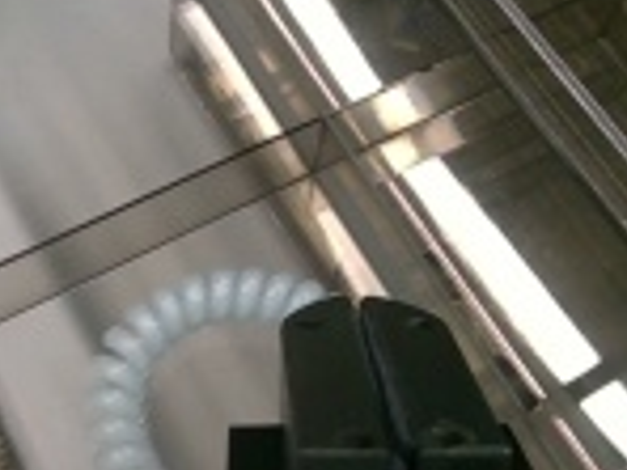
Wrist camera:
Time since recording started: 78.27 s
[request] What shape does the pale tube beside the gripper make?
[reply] It is coiled like a spring and bends around in an arc.
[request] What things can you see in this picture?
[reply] I can see a gripper, a light blue tube, a grey surface, a see-through strip and some shiny metal-looking edges with bright reflections.
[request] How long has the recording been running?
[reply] 78.27 s
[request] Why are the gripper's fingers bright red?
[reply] They aren't red; they're black.
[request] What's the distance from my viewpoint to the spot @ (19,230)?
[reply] It's 22.7 centimetres away.
